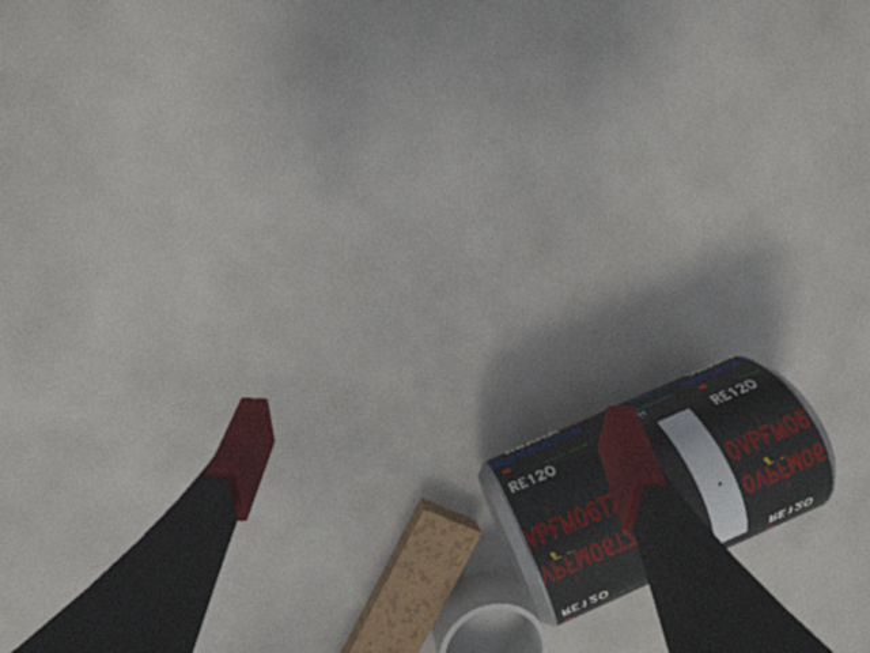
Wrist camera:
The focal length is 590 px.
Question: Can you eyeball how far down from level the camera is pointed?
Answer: 78°

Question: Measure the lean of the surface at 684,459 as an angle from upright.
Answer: 52°

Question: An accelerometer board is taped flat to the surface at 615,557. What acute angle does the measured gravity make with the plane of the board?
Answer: 90°

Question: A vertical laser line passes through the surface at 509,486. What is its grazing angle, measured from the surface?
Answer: 24°

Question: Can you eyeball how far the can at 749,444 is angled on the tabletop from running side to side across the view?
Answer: 21°

